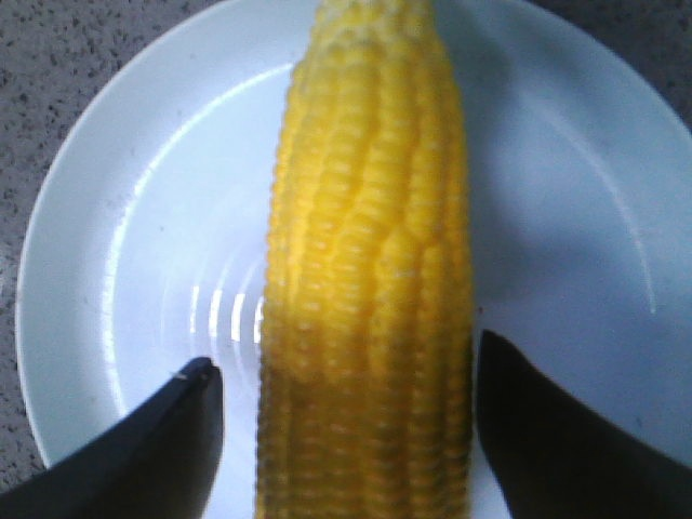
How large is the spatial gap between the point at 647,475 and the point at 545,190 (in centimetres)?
8.2

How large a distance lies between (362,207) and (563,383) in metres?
0.081

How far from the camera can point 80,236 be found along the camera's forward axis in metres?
0.152

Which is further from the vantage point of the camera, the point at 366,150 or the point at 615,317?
the point at 615,317

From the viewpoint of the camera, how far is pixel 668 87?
13.5cm

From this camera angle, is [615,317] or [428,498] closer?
[428,498]

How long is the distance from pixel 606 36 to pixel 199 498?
0.141 meters

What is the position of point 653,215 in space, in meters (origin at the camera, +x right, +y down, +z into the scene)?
(0.072, -0.007, 0.125)

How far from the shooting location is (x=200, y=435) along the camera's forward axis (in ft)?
0.326

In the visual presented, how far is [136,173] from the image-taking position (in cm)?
15.2

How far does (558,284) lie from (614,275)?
0.013 meters

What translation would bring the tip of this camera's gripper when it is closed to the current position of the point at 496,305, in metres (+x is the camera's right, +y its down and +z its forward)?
(0.039, -0.016, 0.028)

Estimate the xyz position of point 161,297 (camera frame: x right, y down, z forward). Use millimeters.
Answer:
(-54, 15, 159)

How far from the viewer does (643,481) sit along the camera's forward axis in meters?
0.066

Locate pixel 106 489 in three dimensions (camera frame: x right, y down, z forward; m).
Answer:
(-0.030, 0.031, 0.068)

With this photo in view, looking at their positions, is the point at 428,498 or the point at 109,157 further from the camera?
the point at 109,157

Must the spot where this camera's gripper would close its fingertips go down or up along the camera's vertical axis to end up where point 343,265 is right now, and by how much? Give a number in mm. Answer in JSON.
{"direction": "up", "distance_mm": 28}

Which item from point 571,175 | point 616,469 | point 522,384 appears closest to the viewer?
point 616,469

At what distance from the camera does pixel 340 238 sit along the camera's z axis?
10.2 cm

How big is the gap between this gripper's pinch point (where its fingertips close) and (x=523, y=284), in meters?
0.056

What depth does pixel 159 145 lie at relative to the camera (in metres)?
0.149

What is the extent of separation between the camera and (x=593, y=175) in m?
0.130

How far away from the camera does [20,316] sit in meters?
0.148

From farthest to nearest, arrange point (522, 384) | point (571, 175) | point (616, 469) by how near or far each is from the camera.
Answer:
point (571, 175) → point (522, 384) → point (616, 469)

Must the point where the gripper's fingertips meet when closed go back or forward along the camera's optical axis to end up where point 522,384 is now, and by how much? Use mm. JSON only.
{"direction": "back", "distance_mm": 22}

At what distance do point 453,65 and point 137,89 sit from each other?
0.266ft

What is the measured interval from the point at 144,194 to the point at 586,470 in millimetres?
130
